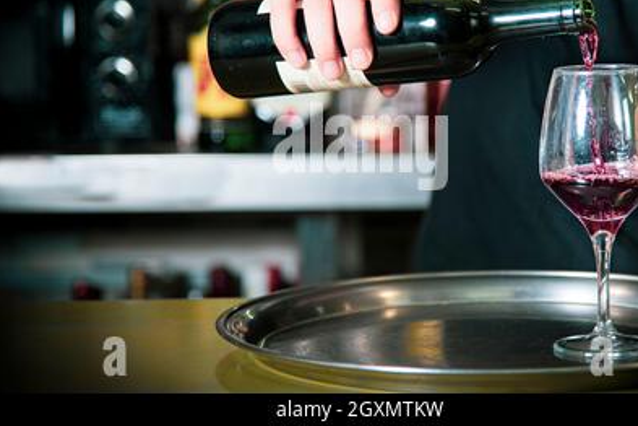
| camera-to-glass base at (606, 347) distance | 4 feet |
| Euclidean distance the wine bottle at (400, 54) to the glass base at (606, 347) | 1 foot |
